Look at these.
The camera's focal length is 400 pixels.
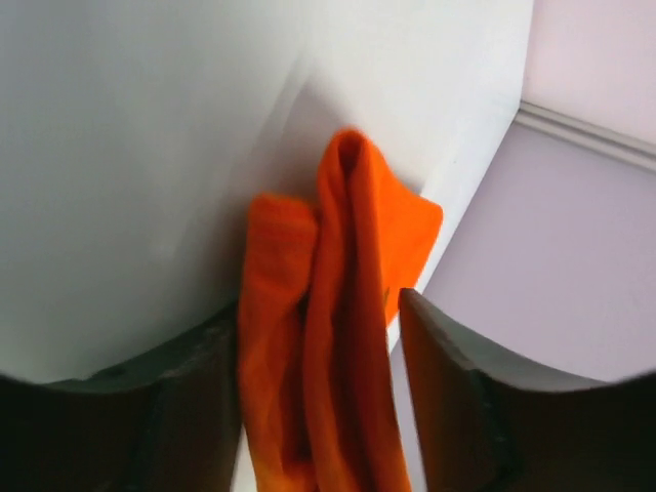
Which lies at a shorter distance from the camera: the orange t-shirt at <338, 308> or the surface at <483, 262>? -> The orange t-shirt at <338, 308>.
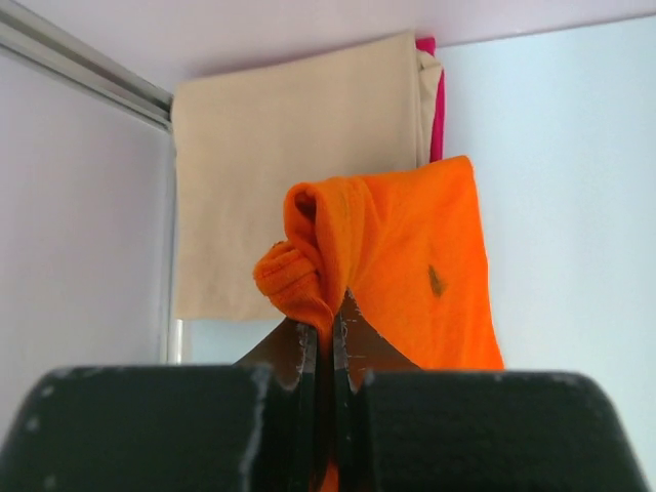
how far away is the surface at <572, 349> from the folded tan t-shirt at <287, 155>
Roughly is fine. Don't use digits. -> Twenty-seven centimetres.
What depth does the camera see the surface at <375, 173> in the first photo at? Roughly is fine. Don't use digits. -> Thirteen centimetres.
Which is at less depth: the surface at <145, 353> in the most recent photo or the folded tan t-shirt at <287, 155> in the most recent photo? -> The folded tan t-shirt at <287, 155> in the most recent photo.
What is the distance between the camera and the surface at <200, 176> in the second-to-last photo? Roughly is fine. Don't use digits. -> Ten centimetres.
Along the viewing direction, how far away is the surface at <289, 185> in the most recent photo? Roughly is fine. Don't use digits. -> Thirty-five centimetres.
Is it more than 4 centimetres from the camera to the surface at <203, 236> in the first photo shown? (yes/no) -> Yes.
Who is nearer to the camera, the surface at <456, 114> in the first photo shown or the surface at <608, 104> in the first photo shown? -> The surface at <456, 114> in the first photo shown.
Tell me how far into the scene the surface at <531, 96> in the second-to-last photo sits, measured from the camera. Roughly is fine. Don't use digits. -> Fifty-eight centimetres.
